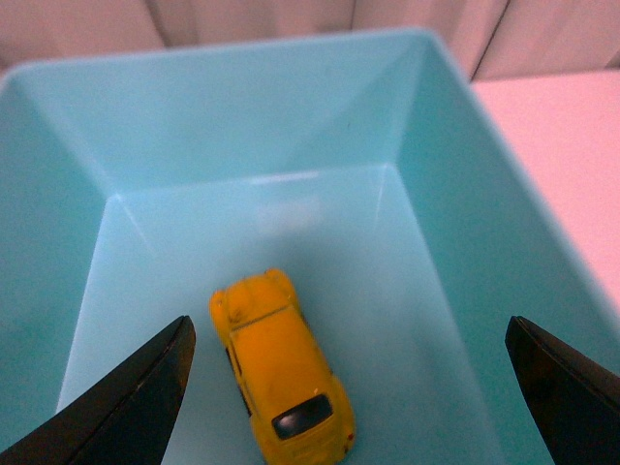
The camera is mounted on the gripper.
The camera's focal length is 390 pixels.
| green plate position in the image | No green plate visible. |
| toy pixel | column 282, row 368 |
